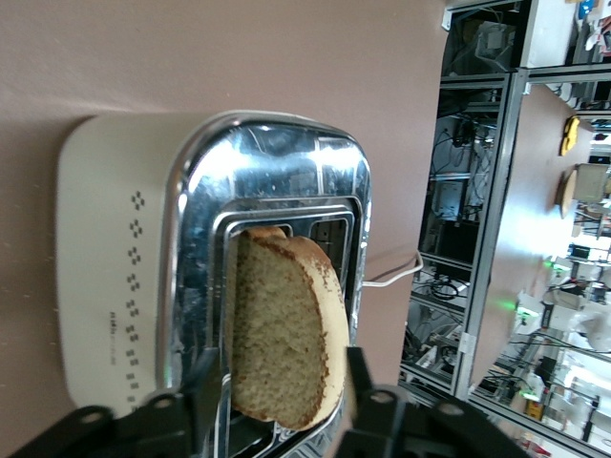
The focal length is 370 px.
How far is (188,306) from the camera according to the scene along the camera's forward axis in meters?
0.159

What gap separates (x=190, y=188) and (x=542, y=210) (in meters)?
1.968

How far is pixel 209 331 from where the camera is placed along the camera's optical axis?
169 mm

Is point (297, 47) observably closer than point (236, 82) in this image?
No

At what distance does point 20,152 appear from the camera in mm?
246

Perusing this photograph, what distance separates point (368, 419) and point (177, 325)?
3.63 inches

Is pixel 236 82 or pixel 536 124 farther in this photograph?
pixel 536 124

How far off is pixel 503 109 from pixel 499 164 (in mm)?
173

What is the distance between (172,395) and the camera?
0.117m

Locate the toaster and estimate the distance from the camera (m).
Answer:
[115, 277], 0.186 m

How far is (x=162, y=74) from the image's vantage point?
0.305 m

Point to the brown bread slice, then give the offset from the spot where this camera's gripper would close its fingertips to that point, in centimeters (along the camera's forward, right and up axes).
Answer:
(282,334), offset (1.4, -0.2, 1.0)

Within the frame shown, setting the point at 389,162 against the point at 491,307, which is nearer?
the point at 389,162

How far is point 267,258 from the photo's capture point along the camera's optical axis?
177mm

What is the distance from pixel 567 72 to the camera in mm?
1094

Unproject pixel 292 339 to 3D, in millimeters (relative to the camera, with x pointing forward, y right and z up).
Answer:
(175, -7, -52)

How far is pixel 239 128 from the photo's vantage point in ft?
0.534

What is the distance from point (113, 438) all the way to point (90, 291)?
0.135 metres

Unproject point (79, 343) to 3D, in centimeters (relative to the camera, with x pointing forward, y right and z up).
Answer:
(24.2, -15.1, -7.5)
